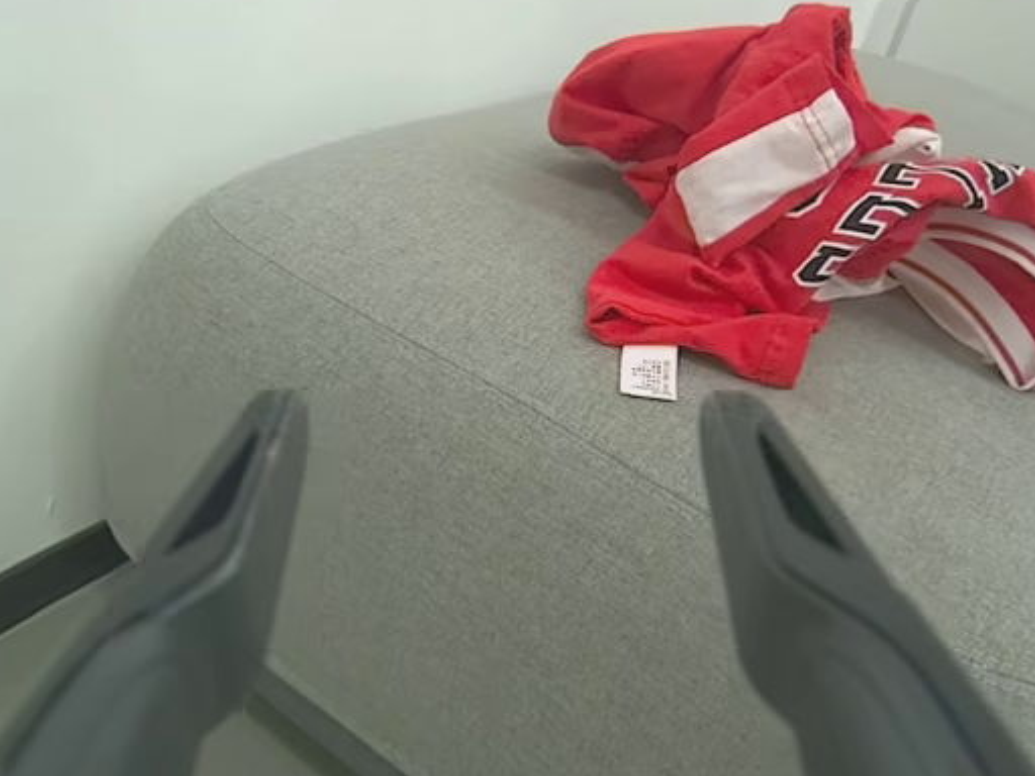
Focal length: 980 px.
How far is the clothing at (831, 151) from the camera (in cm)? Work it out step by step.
True size: about 15.0 cm
Opposite edges: (826, 318), (836, 9)
Size in the image = sqrt((836 - 826)^2 + (318 - 9)^2) = 309 px
Depth = focal length * true size / size in the image = 980 * 15.0 / 309 = 47.6 cm
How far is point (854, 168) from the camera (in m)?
0.45
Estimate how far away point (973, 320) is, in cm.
49.3
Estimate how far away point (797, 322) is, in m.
0.44
